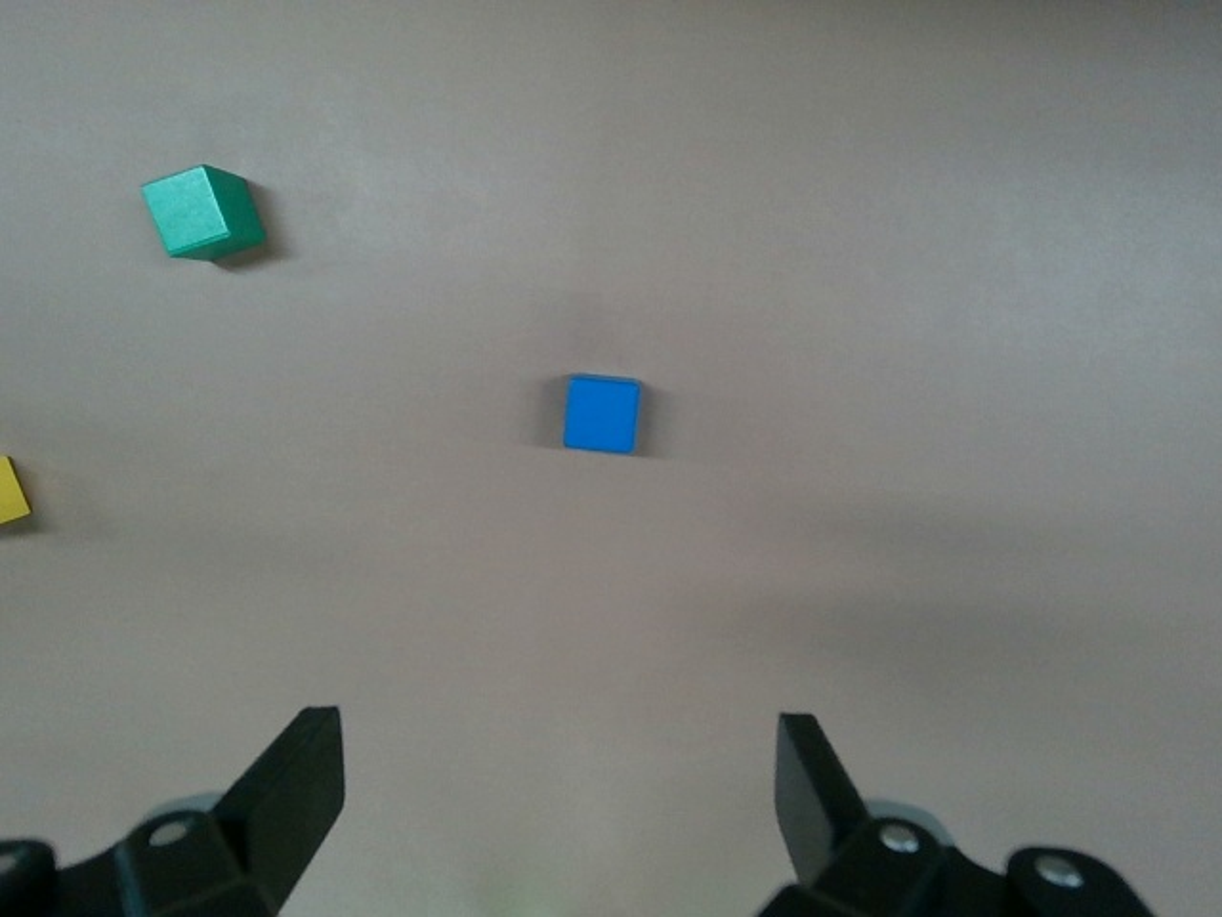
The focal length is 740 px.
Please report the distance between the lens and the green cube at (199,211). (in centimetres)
Around 49.4 cm.
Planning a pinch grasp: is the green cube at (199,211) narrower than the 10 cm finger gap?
Yes
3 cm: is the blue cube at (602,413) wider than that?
Yes
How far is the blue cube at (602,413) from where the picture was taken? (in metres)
Approximately 0.512 m.
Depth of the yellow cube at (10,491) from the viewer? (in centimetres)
Looks like 57.7 cm.
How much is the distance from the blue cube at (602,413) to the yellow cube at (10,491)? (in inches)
I'd say 18.7 in.
